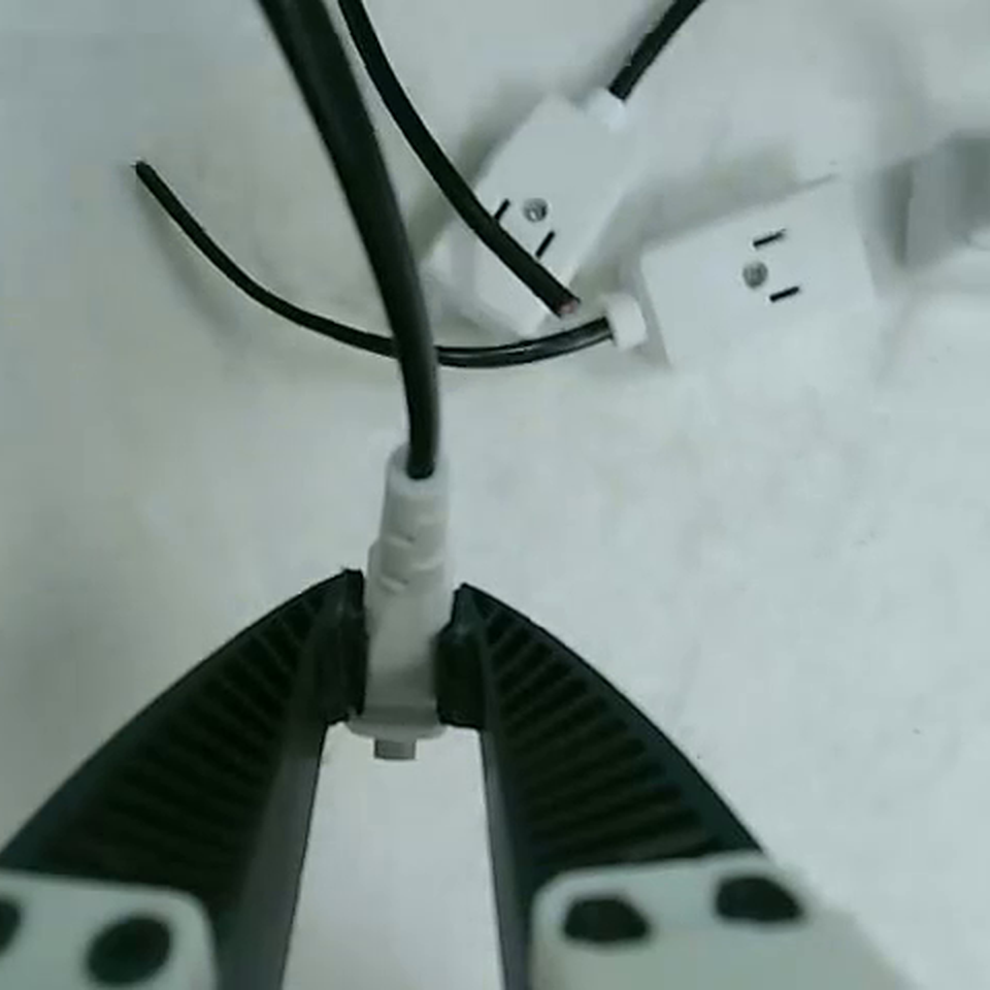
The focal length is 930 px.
- Suppose the picture is mirrored left-to-right. Is the white two-prong plug then to the left or right of the white outlet socket block at (766, 258)?
- Right.
- Sweeping the white two-prong plug closer to the white outlet socket block at (766, 258): fingers go on which side of the white two-prong plug, right or left, in the camera view?
- Left.
- Dragging both straight at the camera, does the white two-prong plug reach it before the white outlet socket block at (766, 258)?
- Yes.
